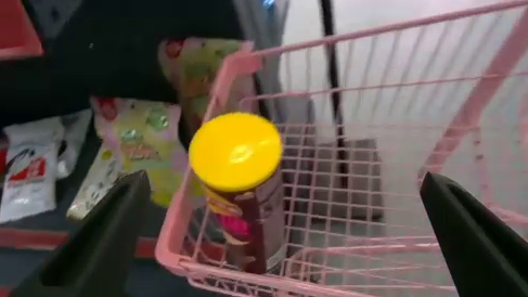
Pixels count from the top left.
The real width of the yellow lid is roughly 2.8 in.
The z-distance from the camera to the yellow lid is 10.8 in.
